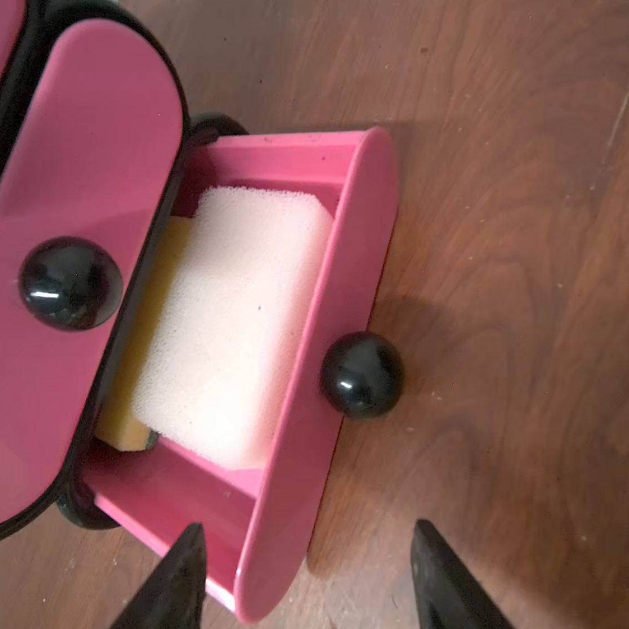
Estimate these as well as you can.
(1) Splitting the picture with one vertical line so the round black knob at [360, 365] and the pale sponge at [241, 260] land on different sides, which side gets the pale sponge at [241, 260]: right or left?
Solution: left
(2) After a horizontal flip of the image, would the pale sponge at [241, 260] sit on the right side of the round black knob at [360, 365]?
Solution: yes
